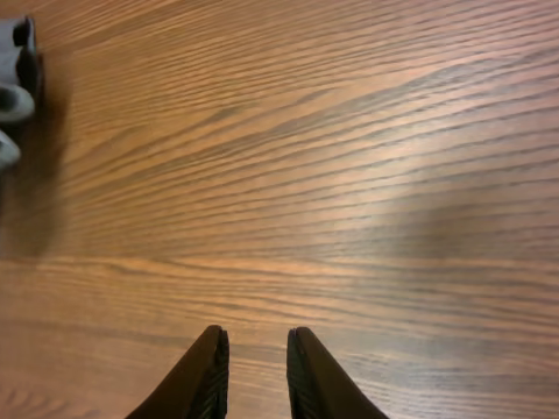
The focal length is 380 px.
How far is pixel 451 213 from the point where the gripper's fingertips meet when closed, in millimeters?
192

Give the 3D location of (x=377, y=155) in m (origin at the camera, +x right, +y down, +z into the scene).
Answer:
(0.065, -0.036, 0.257)

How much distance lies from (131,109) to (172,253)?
134mm

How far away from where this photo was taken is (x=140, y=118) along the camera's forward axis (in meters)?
0.327

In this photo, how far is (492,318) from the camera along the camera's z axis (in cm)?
24.3

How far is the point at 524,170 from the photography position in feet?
0.749

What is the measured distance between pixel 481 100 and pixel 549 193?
0.066m

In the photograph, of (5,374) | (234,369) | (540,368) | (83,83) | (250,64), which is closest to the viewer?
(540,368)

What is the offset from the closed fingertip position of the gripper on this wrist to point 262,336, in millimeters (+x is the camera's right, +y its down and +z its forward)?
(-8, 68, 210)

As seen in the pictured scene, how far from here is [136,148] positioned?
33.2 cm

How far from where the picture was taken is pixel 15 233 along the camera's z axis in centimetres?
40.9

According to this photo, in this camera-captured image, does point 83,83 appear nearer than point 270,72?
No

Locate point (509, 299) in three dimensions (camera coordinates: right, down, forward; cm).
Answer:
(14.0, 5.5, 23.8)

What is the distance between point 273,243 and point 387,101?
0.130 metres

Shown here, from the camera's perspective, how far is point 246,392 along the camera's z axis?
31.6 cm

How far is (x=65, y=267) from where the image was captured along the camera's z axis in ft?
1.257

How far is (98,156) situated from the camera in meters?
0.350

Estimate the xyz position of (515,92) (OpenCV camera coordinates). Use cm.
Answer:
(13.6, -6.8, 22.6)

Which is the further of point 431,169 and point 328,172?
point 328,172

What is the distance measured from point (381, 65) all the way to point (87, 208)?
0.295 meters

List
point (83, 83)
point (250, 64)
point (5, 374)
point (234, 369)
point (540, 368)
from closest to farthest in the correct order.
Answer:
point (540, 368), point (250, 64), point (234, 369), point (83, 83), point (5, 374)

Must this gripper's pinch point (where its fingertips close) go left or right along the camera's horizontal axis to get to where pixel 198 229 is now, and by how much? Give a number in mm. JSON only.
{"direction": "left", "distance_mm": 63}

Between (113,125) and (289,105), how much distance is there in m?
0.172

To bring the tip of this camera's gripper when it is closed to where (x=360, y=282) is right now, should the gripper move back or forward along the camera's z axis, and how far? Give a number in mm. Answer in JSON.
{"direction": "forward", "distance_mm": 176}

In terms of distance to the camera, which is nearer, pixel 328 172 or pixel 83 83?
pixel 328 172

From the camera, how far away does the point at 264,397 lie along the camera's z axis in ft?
1.017

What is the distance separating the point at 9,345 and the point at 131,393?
19.2 cm
